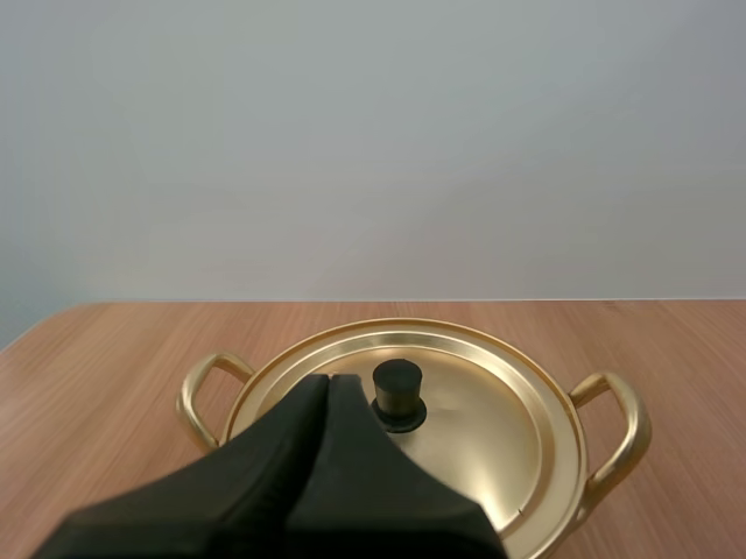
How wide is the small dark knob seen at [398, 377] where the fingers would close on it in centimetres? Return JSON.
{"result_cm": 1.9}
Between the lid seen at [495, 431] and the small dark knob seen at [398, 377], what's the distance in centimetres? Return JSON.
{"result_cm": 5.5}
